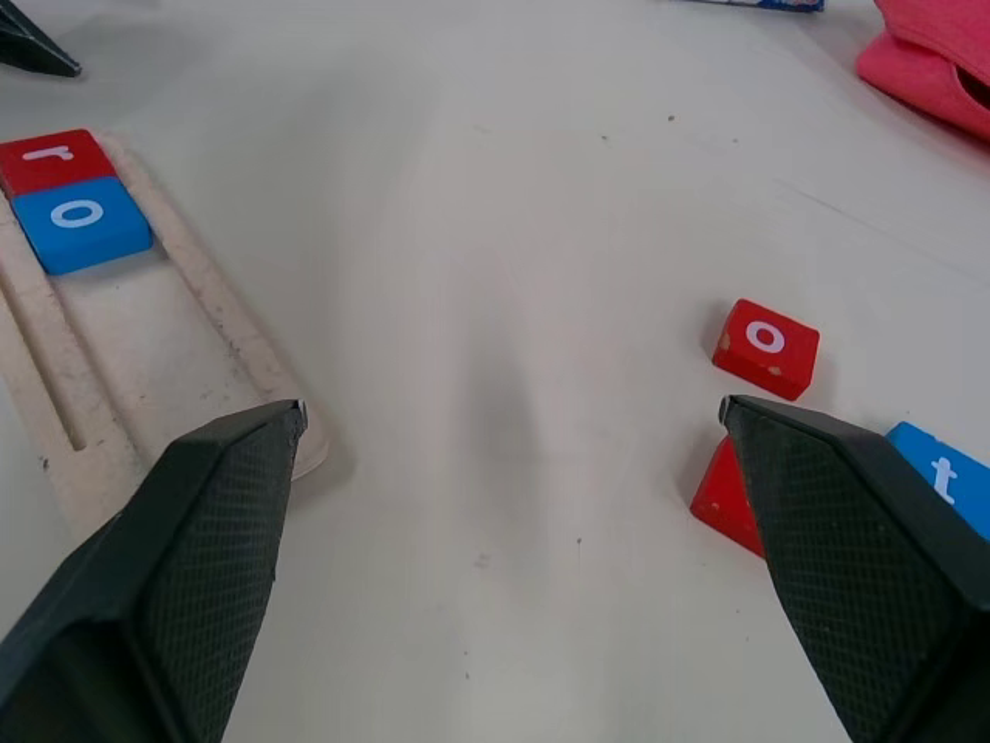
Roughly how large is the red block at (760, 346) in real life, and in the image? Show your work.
Actual size ≈ 3.1 cm
Endpoints: (722, 329), (813, 370)
Size in the image = √((813 - 722)² + (370 - 329)²) = 100 px
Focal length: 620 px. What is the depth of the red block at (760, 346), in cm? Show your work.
Depth = focal length · actual size / size in the image = 620 · 3.1 / 100 = 19.2 cm
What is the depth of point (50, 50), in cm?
24.8
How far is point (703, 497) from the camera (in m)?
0.17
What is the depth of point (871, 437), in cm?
7.5
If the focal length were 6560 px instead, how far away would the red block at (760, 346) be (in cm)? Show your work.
Depth = focal length · actual size / size in the image = 6560 · 3.1 / 100 = 203.4 cm
